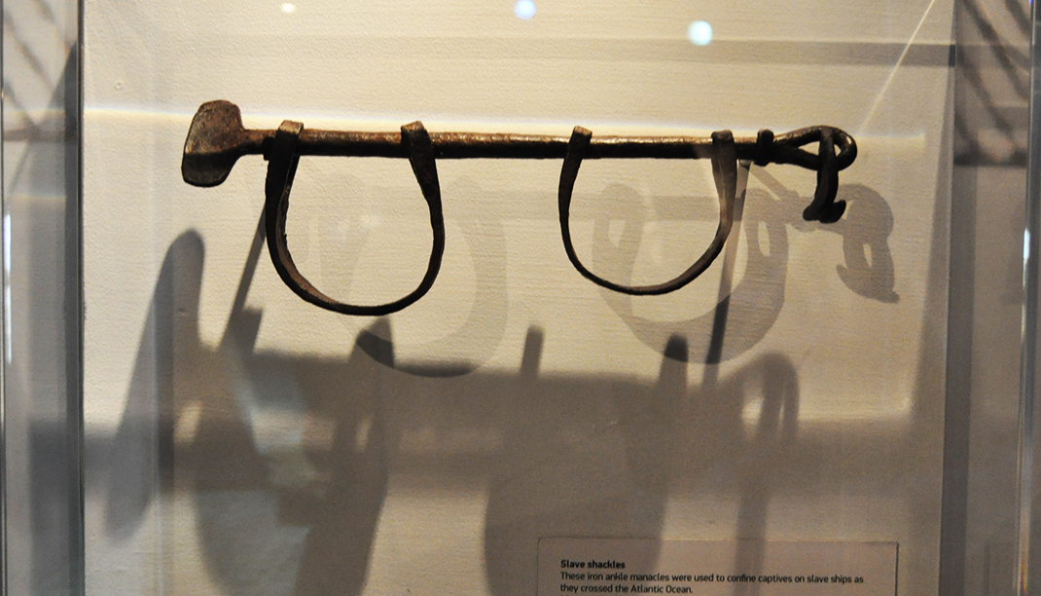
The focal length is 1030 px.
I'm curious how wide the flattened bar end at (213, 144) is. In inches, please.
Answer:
1.3
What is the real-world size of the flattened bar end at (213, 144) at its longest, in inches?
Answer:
2.1
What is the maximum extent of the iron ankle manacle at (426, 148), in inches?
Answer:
15.1
